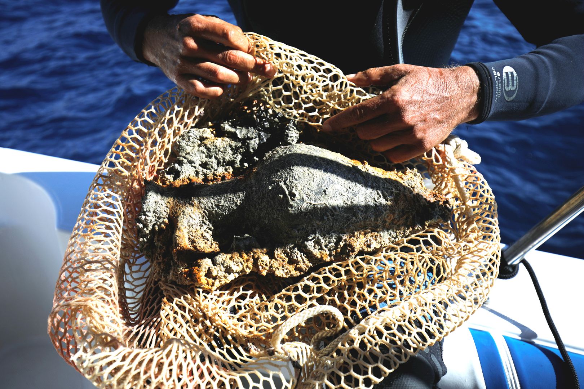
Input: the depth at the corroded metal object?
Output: Approximately 616 mm.
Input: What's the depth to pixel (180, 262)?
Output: That's 601 mm.
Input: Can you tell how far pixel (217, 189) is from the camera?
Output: 644 mm.
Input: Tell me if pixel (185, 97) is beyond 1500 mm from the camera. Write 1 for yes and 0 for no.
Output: 0
